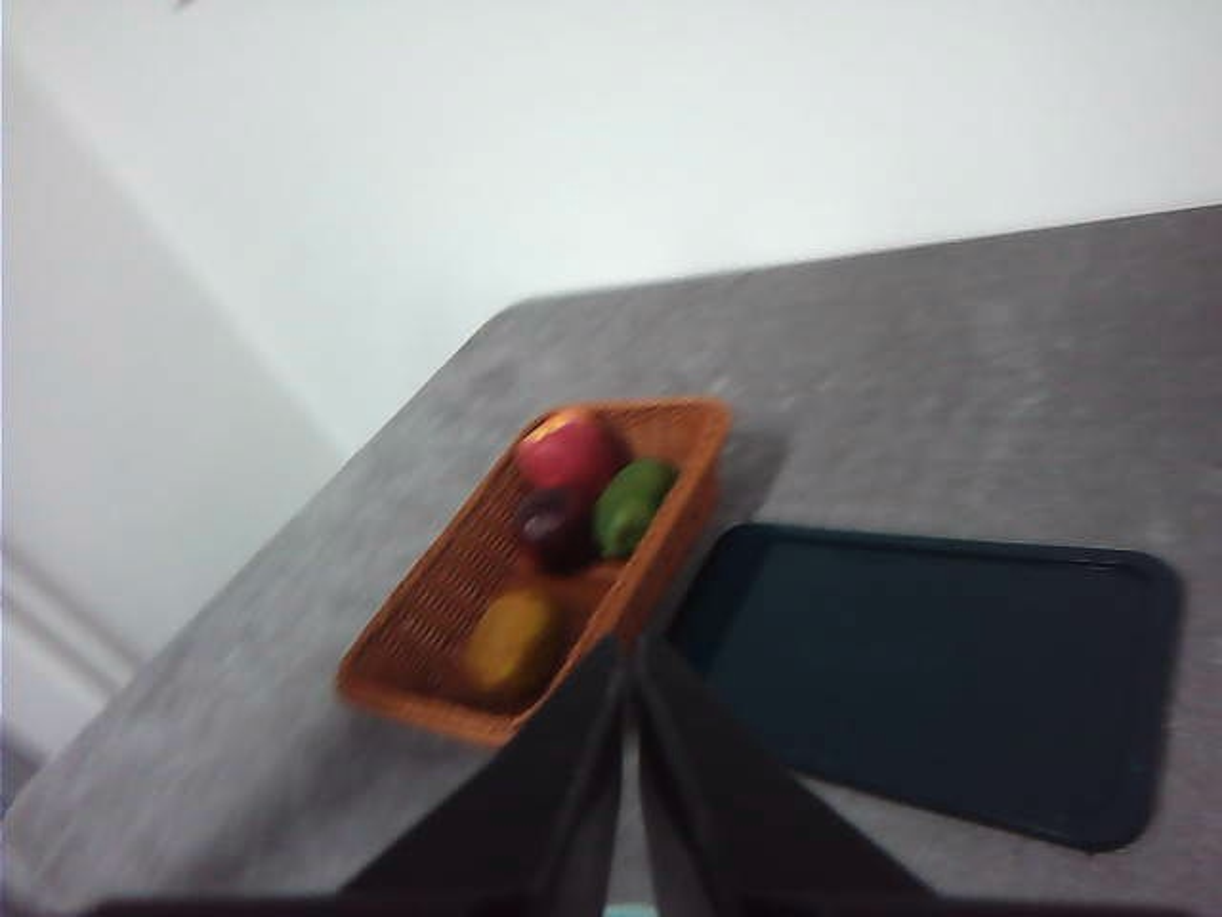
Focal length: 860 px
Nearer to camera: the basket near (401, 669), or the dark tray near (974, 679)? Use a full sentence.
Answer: Between the basket near (401, 669) and the dark tray near (974, 679), the one more in the foreground is the dark tray.
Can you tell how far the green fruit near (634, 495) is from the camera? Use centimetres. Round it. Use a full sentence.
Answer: The distance from the camera to the green fruit near (634, 495) is 57 centimetres.
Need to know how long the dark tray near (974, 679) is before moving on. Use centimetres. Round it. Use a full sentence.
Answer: Measured along its longest side, the dark tray near (974, 679) is about 26 centimetres.
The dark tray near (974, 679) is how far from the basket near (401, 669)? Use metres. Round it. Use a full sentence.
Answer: The direct distance between the basket near (401, 669) and the dark tray near (974, 679) works out to 0.36 metres.
